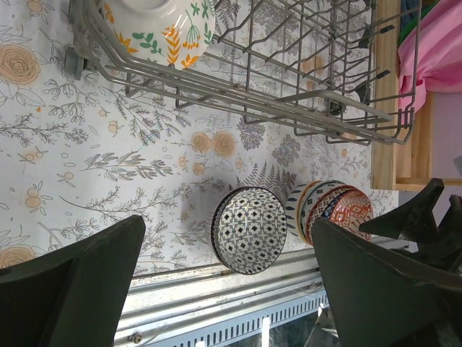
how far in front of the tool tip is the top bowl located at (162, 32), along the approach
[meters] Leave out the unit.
0.186

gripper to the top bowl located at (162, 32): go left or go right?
left

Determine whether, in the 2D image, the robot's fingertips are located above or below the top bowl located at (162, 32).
below

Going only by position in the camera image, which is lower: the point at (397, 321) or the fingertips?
the point at (397, 321)

